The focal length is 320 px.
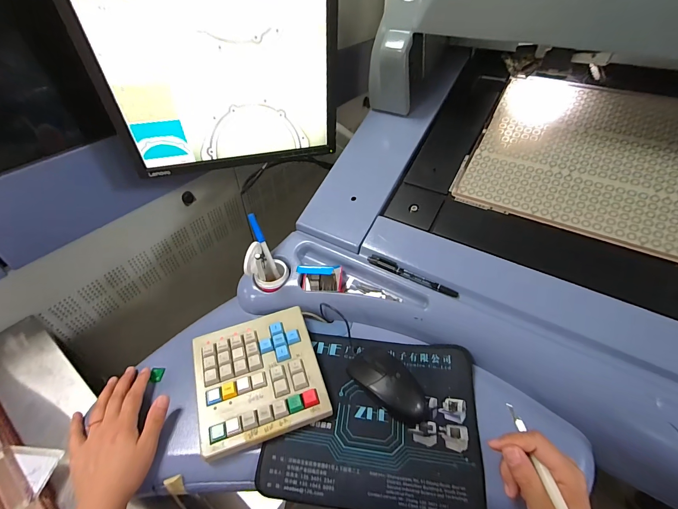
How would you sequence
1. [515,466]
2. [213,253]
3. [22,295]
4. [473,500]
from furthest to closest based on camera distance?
[213,253], [22,295], [473,500], [515,466]

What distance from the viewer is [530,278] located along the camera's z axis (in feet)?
2.046

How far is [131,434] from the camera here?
1.196 ft

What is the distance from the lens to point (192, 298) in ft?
3.222

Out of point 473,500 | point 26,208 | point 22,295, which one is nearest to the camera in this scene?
point 473,500

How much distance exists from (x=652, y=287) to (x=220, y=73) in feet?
2.179

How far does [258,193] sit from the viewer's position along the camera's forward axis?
1040 mm

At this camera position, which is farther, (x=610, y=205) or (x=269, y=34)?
(x=269, y=34)

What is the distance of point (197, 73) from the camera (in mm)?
505

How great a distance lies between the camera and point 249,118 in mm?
572

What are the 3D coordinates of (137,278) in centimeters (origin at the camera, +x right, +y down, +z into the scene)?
(-52.4, 6.5, 82.6)

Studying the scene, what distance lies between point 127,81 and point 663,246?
0.773m

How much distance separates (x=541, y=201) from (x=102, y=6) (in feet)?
2.137

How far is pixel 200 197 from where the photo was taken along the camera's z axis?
871 millimetres

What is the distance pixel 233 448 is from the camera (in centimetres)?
36.0

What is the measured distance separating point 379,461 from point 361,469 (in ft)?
0.072

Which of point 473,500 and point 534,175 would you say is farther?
point 534,175

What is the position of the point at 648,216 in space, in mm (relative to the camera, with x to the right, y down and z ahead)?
(409, -49, 425)

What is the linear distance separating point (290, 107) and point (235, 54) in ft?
0.381

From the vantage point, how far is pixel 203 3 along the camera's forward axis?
449 mm

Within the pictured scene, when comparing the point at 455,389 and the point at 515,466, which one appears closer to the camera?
the point at 515,466

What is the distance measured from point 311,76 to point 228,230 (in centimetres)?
57.6

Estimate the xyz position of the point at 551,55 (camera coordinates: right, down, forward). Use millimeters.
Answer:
(291, -272, 446)
